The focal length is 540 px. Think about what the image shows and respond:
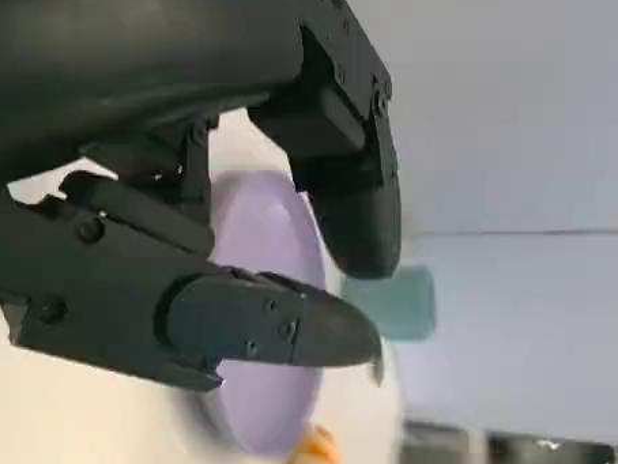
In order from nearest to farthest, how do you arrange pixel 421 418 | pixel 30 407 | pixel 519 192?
pixel 30 407 < pixel 519 192 < pixel 421 418

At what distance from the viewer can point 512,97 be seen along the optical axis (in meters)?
0.55

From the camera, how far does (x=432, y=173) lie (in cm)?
63.7

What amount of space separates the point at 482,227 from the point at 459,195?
5.2 cm

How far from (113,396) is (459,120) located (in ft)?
1.52

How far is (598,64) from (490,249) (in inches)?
9.87

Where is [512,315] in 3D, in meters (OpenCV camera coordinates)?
(0.269, 0.110, 0.710)

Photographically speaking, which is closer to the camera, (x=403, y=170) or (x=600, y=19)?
(x=600, y=19)

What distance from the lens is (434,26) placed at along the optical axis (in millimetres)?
541

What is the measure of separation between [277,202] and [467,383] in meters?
0.52

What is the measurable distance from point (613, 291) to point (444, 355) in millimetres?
253

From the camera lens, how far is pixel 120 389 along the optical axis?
27.3 cm

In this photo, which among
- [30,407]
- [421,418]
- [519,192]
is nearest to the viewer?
[30,407]

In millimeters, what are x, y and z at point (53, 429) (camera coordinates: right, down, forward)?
(-109, 85, 231)

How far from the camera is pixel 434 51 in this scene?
0.56 meters

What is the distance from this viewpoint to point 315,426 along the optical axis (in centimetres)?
48.8

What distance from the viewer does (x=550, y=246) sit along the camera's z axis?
63.4 centimetres

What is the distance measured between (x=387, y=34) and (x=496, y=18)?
111mm

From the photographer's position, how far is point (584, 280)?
643mm

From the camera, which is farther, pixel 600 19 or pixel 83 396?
pixel 600 19

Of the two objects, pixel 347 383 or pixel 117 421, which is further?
pixel 347 383

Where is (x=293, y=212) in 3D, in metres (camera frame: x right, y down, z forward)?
(-0.013, -0.016, 0.448)

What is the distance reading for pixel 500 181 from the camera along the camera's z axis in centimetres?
61.2
